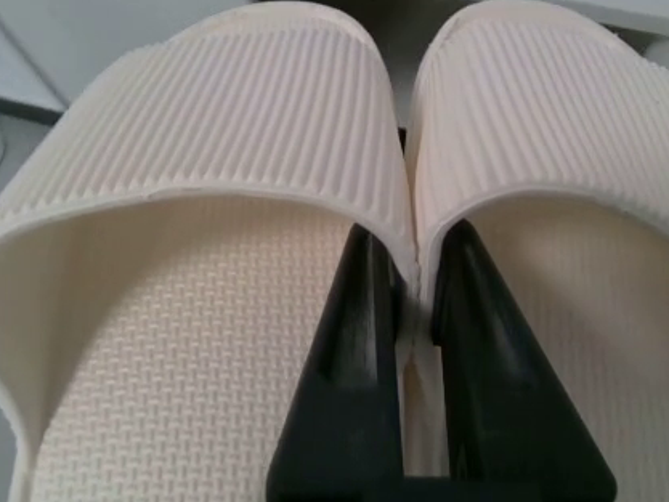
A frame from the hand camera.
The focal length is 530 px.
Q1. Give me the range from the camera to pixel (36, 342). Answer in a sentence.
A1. I'd estimate 13.7 centimeters.

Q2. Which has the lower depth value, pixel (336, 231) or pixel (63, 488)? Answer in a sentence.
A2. It's pixel (63, 488).

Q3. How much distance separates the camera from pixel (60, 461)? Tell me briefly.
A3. Roughly 12.6 centimeters.

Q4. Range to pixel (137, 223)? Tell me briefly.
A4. About 15.2 centimeters.

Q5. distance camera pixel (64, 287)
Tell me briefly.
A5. Estimated at 14.5 centimeters.

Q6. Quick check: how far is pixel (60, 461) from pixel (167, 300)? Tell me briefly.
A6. Around 4.4 centimeters.

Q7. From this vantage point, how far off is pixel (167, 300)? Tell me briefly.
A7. Around 14.3 centimeters.

